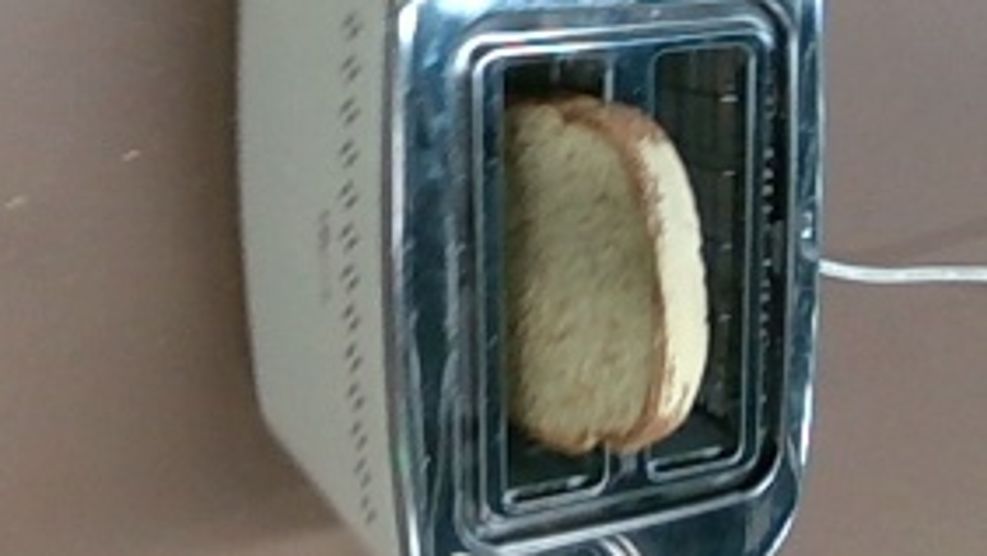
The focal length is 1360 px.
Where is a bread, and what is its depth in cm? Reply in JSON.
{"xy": [593, 274], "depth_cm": 39.8}
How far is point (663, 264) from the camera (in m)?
0.371
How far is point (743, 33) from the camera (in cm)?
42.3
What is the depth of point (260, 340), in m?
0.540
